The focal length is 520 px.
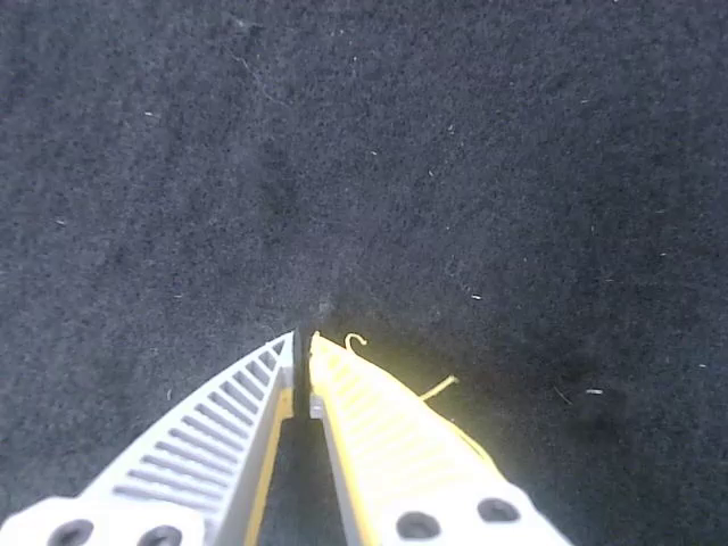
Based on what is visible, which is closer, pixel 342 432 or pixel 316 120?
pixel 342 432

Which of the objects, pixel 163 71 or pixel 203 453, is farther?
pixel 163 71

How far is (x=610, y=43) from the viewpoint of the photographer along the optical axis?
14.1 centimetres

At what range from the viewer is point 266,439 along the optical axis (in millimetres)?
94

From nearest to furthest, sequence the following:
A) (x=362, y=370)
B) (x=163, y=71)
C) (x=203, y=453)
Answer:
(x=203, y=453)
(x=362, y=370)
(x=163, y=71)

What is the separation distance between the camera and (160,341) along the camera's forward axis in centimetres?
13.0

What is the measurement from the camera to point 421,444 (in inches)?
3.32

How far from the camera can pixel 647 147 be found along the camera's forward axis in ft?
0.46

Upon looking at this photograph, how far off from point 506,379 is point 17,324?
124 millimetres

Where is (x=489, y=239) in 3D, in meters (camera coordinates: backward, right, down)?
(-0.136, 0.036, -0.007)

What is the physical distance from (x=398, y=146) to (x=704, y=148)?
8.5 centimetres

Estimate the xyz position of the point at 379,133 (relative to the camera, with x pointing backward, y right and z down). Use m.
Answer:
(-0.136, 0.007, -0.034)

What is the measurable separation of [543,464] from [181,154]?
0.402ft

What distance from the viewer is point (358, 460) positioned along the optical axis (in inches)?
3.27

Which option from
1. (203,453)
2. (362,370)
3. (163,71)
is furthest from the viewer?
(163,71)

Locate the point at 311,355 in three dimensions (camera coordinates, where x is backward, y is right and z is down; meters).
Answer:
(-0.121, -0.010, 0.021)

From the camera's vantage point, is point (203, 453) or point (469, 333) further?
point (469, 333)

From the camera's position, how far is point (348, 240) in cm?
13.4

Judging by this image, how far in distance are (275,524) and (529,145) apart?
117 mm

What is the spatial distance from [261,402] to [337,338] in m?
0.04

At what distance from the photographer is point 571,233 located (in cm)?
13.8

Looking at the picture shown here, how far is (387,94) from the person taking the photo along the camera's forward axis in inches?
5.37
